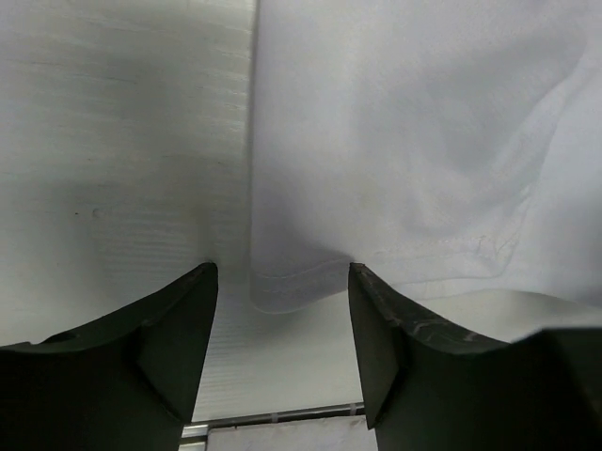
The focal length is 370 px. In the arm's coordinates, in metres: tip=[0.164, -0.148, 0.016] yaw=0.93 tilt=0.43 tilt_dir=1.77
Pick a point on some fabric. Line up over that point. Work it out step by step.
Fabric: pixel (427, 136)
Going straight down, the gripper lands at: (276, 260)
Error right in the image: about 0.061 m
Error up in the image: about 0.048 m
Image right, in the arm's axes = (cos(yaw), sin(yaw)) = (cos(0.93), sin(0.93)) = (0.598, 0.802)
Image up, in the arm's axes = (-sin(yaw), cos(yaw)) = (-0.802, 0.598)
Move = error right * image right + error up * image up = 0.061 * (0.598, 0.802) + 0.048 * (-0.802, 0.598) = (-0.002, 0.078) m
Goal = tip + move = (0.164, -0.148) + (-0.002, 0.078) = (0.162, -0.070) m
Distance to move = sqrt((-0.002)^2 + 0.078^2) = 0.078 m
Already lined up (within 0.02 m)? 0.078 >= 0.02, so no
